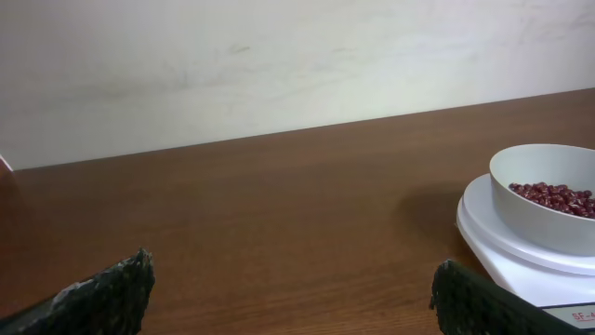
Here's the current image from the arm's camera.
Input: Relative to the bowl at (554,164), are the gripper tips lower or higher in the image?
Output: lower
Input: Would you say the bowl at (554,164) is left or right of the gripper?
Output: right
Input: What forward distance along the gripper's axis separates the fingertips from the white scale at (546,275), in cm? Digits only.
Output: 11.4
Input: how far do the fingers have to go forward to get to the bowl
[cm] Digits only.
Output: 20.4
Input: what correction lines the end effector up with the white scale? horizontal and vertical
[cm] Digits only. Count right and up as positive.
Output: 20.8, -11.8
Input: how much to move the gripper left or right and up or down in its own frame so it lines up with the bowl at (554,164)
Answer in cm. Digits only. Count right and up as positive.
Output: 26.1, -5.7
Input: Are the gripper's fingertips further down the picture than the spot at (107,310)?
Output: no
